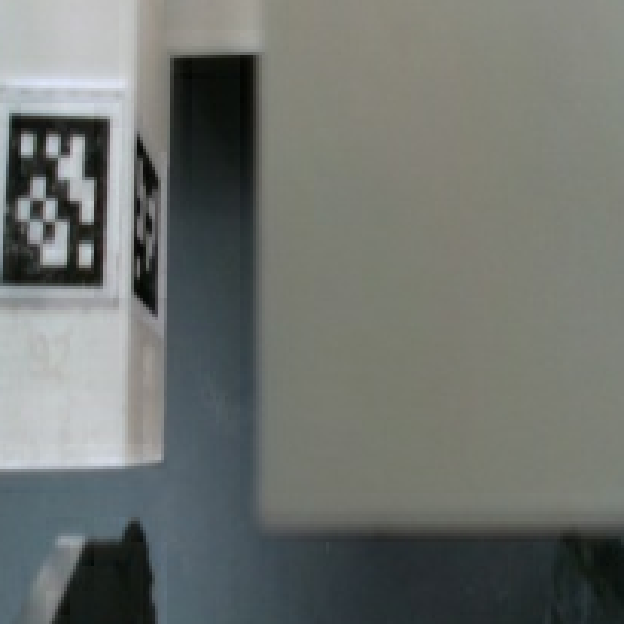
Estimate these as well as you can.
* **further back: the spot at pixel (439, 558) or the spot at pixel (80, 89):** The spot at pixel (439, 558)
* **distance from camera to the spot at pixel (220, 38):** 14 cm
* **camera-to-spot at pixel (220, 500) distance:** 17 cm
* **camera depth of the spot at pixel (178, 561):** 18 cm
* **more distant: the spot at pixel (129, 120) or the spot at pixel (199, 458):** The spot at pixel (199, 458)
